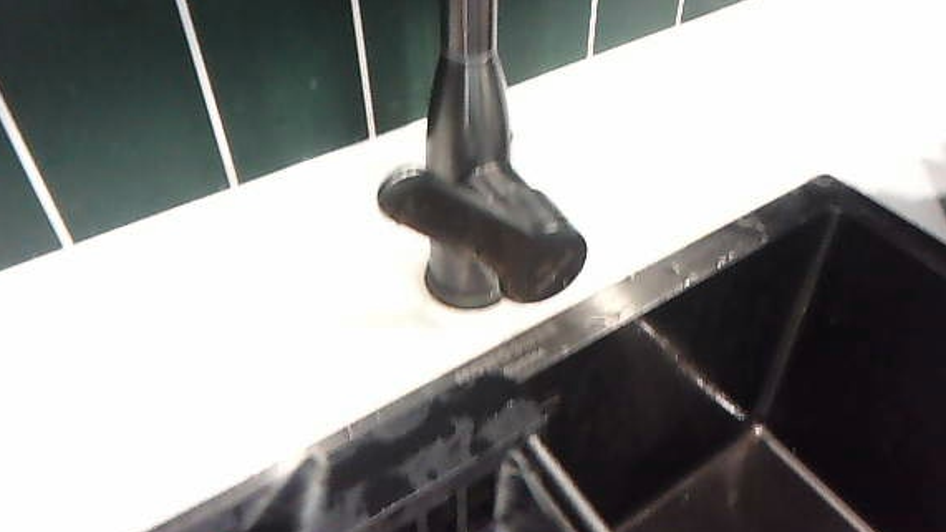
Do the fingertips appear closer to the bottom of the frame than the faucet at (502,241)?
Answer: Yes
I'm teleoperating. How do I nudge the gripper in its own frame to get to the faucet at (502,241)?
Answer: 0.014 m to the right, 0.079 m down, 0.176 m forward
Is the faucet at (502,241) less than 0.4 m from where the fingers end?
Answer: Yes
